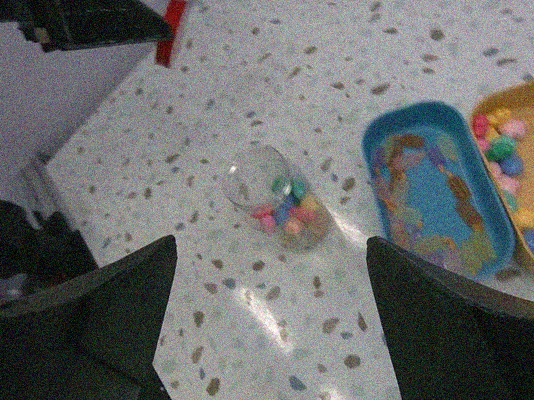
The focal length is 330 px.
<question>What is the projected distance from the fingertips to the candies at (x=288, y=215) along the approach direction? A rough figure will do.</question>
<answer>132 millimetres.</answer>
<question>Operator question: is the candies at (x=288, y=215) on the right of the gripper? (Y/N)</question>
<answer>Y.</answer>
